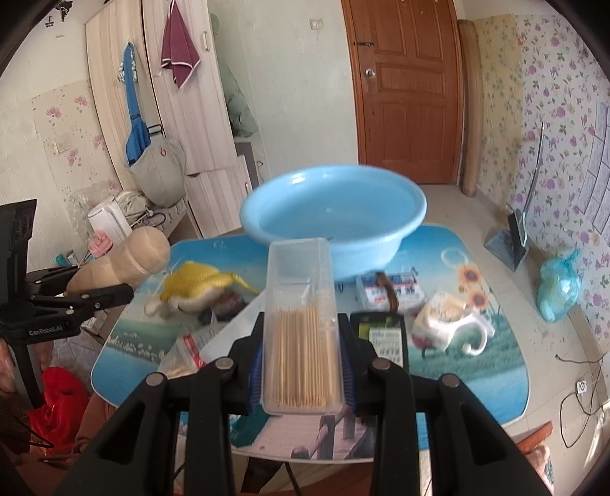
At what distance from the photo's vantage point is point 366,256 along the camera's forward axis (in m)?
0.258

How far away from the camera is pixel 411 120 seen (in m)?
1.413

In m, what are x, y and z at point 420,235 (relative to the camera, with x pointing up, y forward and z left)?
(0.024, 0.371, -0.199)

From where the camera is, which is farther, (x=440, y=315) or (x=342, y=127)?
(x=342, y=127)

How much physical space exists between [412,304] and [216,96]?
96.8cm

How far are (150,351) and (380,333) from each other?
0.287 meters

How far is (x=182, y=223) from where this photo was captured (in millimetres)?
1102

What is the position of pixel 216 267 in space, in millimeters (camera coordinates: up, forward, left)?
(-31, 371, 147)

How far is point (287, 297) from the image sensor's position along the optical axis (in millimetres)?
116

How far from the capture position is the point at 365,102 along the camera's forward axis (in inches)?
53.82

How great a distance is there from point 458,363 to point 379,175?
307 mm

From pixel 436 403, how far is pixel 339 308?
8.51 inches

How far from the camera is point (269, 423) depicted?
0.171 m

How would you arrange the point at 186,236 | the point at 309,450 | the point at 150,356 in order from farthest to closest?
the point at 186,236, the point at 150,356, the point at 309,450

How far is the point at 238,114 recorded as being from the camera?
3.680 feet

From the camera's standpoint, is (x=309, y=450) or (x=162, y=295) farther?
(x=162, y=295)

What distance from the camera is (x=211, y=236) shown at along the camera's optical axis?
124.6cm

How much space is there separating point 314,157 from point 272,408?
173.4 cm

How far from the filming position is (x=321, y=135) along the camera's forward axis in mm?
1540

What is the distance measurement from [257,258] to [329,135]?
1.444 metres

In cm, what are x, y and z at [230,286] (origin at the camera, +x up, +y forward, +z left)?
(-4.8, 28.5, 9.4)

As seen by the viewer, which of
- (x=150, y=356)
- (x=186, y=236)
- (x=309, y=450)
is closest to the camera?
(x=309, y=450)

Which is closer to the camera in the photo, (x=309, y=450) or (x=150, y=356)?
(x=309, y=450)
